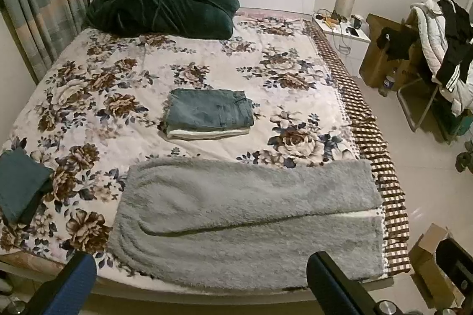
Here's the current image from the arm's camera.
Which should you avoid if you want the larger object, the folded blue denim jeans at (210,109) or the fluffy grey fleece pants at (248,216)?
Answer:
The folded blue denim jeans.
If a lid made to fit the folded blue denim jeans at (210,109) were put over the fluffy grey fleece pants at (248,216), would it be too small?
Answer:
Yes.
